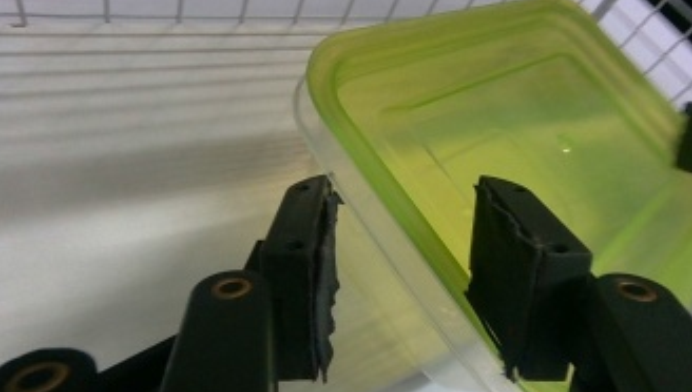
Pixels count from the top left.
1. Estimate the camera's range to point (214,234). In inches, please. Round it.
5 in
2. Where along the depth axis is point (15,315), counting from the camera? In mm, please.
111 mm
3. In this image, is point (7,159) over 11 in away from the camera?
no
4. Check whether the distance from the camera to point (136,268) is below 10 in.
yes
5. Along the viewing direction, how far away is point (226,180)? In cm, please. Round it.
15 cm
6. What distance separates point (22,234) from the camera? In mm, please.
122 mm
